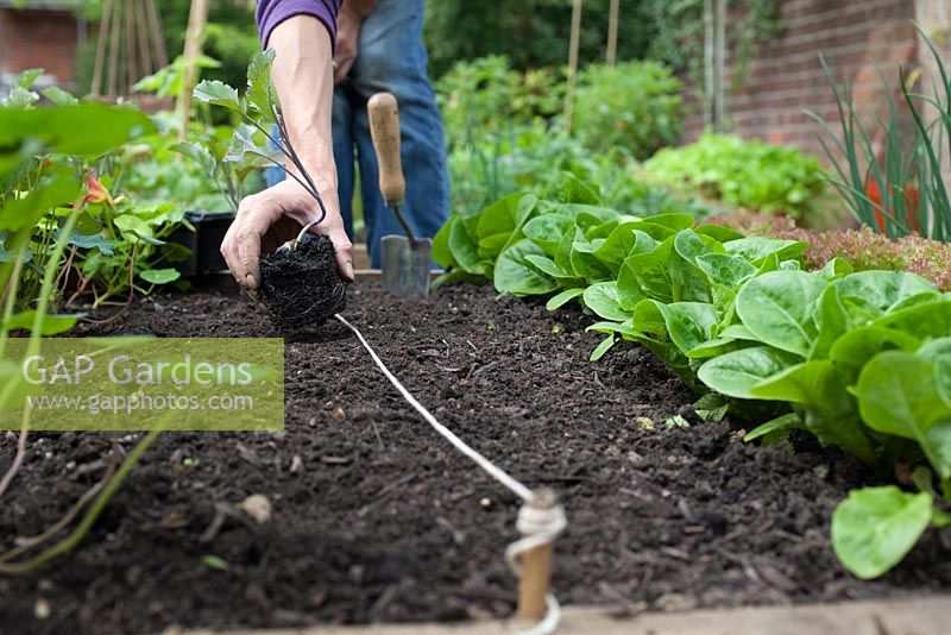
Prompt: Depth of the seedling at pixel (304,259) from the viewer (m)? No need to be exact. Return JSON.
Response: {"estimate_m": 1.3}

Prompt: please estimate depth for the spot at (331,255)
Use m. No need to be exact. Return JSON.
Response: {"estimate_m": 1.3}

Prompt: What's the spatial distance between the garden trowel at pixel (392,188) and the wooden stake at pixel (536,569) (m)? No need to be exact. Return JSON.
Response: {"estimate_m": 0.8}

